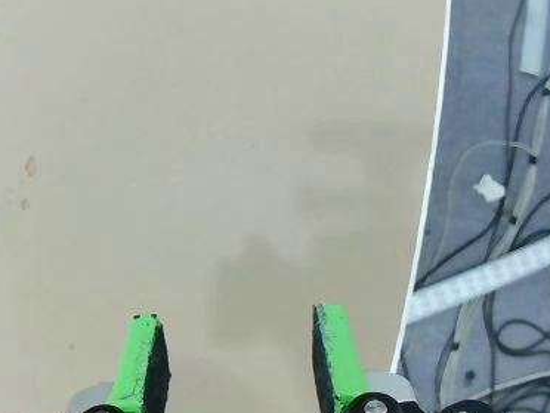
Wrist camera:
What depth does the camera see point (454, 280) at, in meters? about 1.170 m
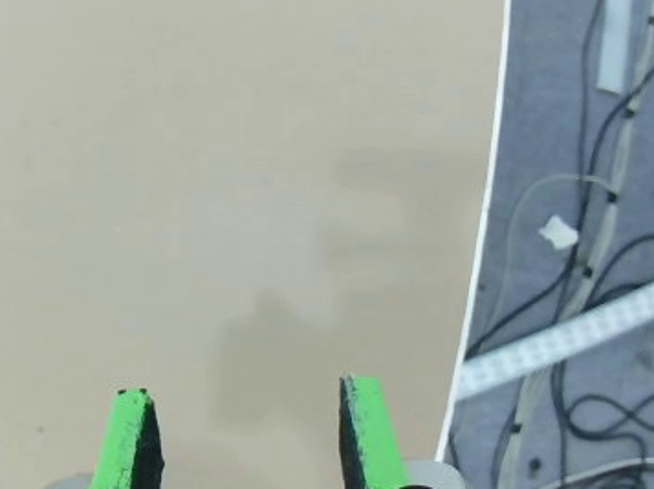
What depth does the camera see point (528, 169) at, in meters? about 1.169 m
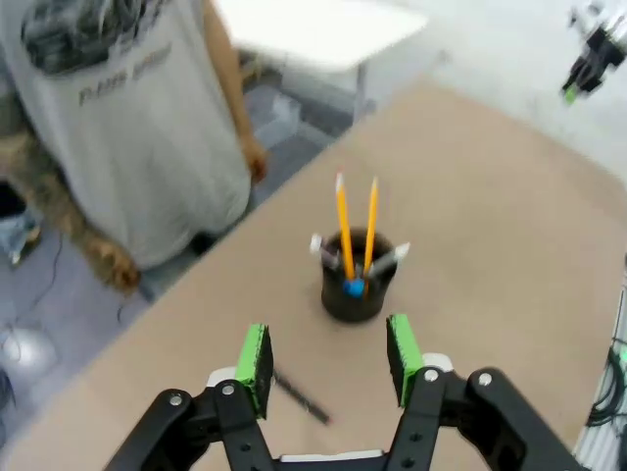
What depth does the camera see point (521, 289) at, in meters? about 0.454 m
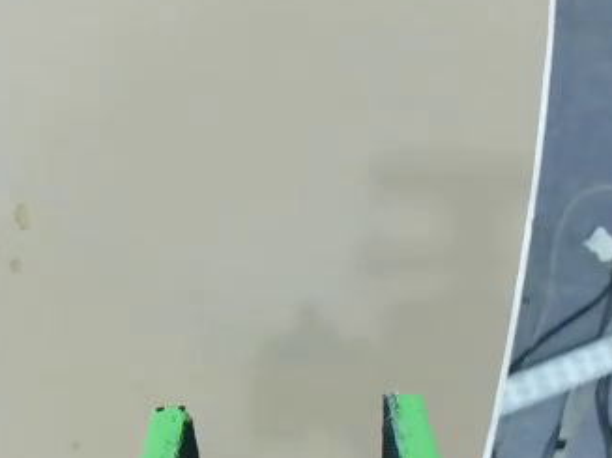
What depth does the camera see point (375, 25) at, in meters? about 0.283 m
